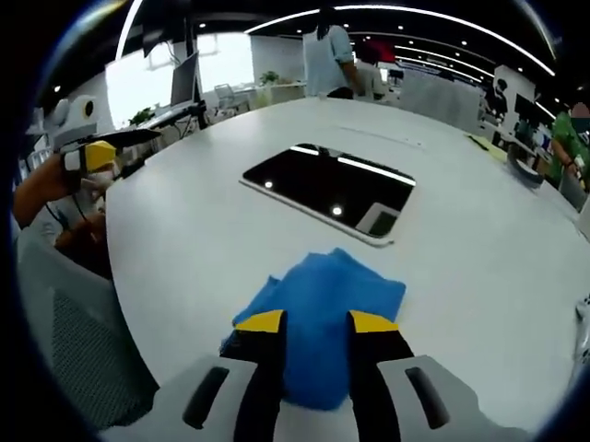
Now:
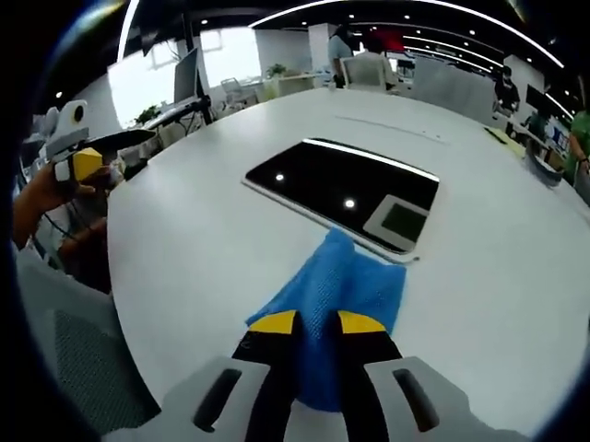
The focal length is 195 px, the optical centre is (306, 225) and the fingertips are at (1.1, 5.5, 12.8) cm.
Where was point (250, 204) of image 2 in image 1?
[246, 203]
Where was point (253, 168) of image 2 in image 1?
[249, 168]
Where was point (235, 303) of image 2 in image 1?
[229, 296]
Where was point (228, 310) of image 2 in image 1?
[222, 303]
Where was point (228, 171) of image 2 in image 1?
[224, 172]
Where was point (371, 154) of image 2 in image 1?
[354, 159]
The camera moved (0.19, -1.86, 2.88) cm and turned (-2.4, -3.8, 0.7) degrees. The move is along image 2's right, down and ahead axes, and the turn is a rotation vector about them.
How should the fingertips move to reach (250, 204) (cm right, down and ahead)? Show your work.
Same point in image 1: (246, 203)
Lens distortion: too large to triangulate
Estimated depth: about 22.0 cm
Right of the camera: about -6.5 cm
Down from the camera: about -2.4 cm
From the fingertips = (right, down, depth) - fingertips = (-6.5, -2.4, 22.0) - (1.1, 5.5, 12.8) = (-7.6, -7.9, 9.2) cm
Between the fingers? no
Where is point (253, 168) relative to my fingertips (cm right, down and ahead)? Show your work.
Same point in image 1: (249, 168)
Lens distortion: small
With the camera's turn undone = (249, 168) rotated by (2.4, 3.8, -0.7) degrees = (261, 161)
Disparity in x = 261 - 253 = 8 px, too small to triangulate
Estimated depth: about 27.1 cm
Right of the camera: about -7.8 cm
Down from the camera: about -8.5 cm
From the fingertips = (right, down, depth) - fingertips = (-7.8, -8.5, 27.1) - (1.1, 5.5, 12.8) = (-8.9, -14.0, 14.3) cm
Between the fingers? no
